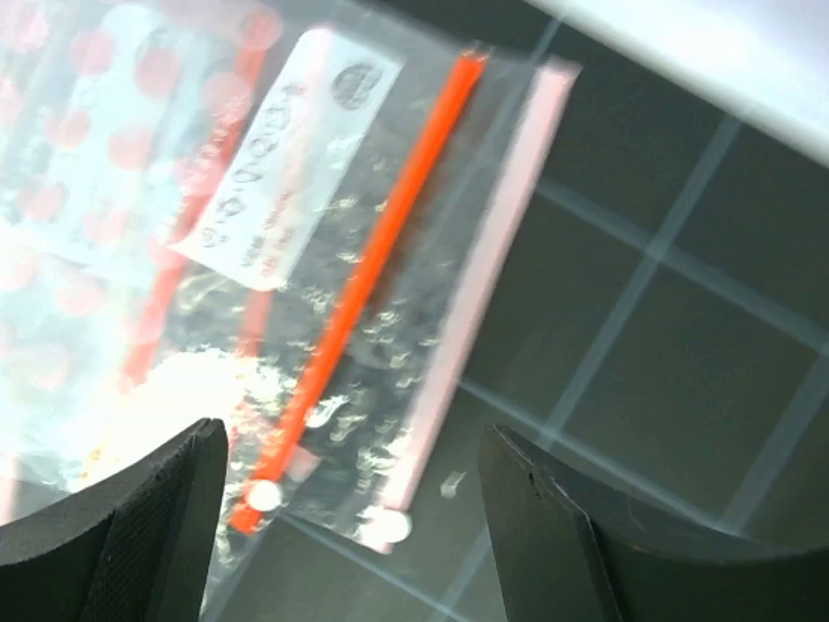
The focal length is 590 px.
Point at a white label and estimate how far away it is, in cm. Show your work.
Pixel: (252, 233)
Edges: (225, 273), (353, 41)
Span in the image = √((353 − 225)² + (273 − 41)²) = 265 px
True span ≈ 13.4 cm
Depth = focal length × true span / span in the image = 590 × 13.4 / 265 = 29.8 cm
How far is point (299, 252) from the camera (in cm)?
30.2
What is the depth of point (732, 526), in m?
0.296
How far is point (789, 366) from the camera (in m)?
0.292
